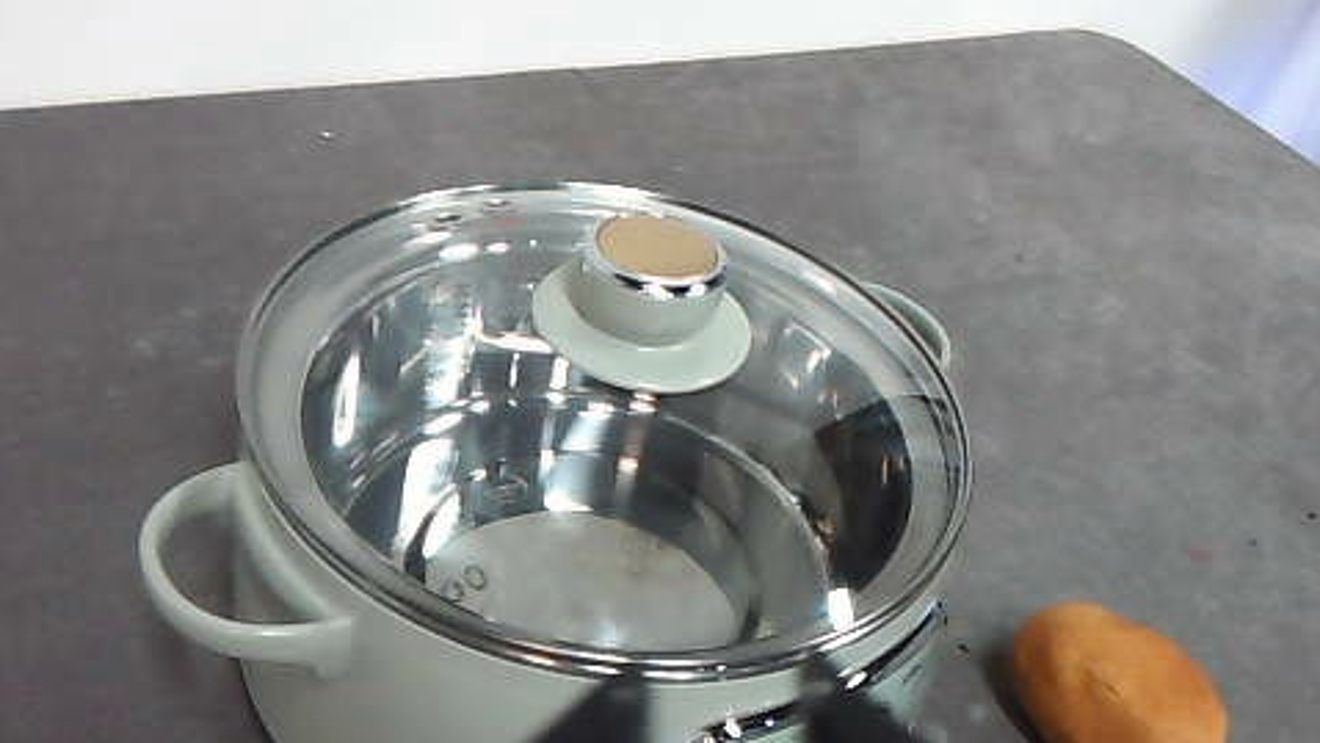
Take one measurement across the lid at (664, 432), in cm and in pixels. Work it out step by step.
Actual span ≈ 23.7 cm
Opposite edges: (241, 403), (966, 453)
Apparent span = √((966 - 241)² + (453 - 403)²) = 727 px
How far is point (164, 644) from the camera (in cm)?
47.2
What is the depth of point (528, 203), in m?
0.48
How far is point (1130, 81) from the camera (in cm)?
106.0
